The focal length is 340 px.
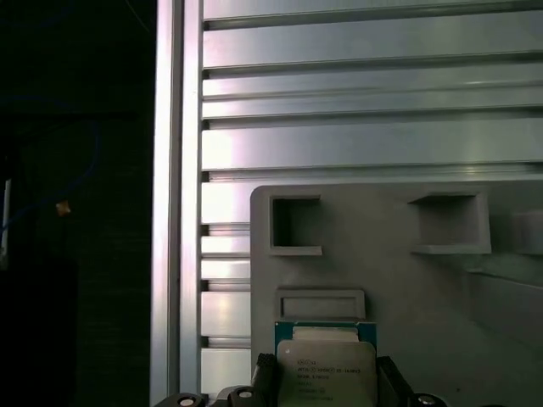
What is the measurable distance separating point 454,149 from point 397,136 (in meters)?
0.04

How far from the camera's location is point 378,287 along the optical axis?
23.0 centimetres

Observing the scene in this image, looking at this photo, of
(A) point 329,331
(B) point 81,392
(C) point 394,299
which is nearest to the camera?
(A) point 329,331

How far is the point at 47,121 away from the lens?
1.24m

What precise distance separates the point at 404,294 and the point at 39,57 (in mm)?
1555

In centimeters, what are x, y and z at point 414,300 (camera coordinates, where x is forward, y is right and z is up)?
(23.0, 9.9, -6.3)

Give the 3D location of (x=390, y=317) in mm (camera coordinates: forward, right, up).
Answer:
(230, 82, -75)

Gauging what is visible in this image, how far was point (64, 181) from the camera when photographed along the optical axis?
1.22 meters

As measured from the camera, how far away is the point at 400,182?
233 mm

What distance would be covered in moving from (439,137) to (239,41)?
0.539 feet

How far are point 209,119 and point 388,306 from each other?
0.18m

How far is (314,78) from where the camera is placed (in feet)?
0.82

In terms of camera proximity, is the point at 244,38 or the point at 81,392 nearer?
the point at 244,38

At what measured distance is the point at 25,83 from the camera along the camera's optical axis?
1261mm

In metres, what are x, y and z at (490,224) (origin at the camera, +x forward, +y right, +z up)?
(0.230, 0.152, -0.011)

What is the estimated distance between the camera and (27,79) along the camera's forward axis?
4.140 feet

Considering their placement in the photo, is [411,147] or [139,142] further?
[139,142]

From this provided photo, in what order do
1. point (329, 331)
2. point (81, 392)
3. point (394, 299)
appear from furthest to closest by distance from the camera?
point (81, 392)
point (394, 299)
point (329, 331)

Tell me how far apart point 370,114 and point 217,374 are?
21.7cm

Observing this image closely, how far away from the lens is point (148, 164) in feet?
3.94

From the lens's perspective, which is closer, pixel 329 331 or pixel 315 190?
pixel 329 331

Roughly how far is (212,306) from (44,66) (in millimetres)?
1442

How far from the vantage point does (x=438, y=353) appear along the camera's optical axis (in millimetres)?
230
